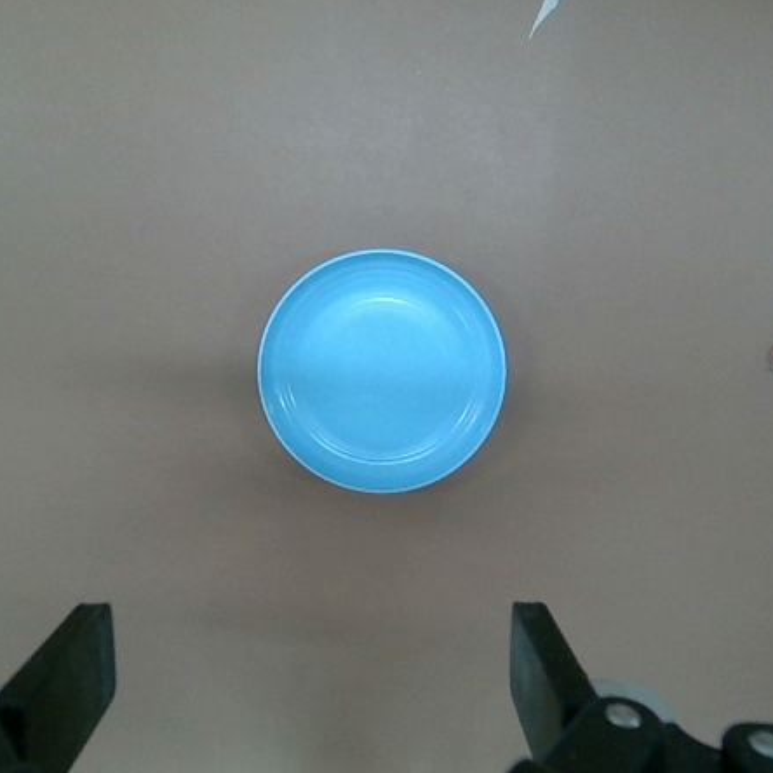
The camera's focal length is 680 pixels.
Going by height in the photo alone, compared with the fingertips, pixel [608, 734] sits lower.
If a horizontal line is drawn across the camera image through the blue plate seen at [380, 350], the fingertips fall below it.
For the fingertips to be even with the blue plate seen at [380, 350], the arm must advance 15.6 in.
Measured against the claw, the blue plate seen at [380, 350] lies right.
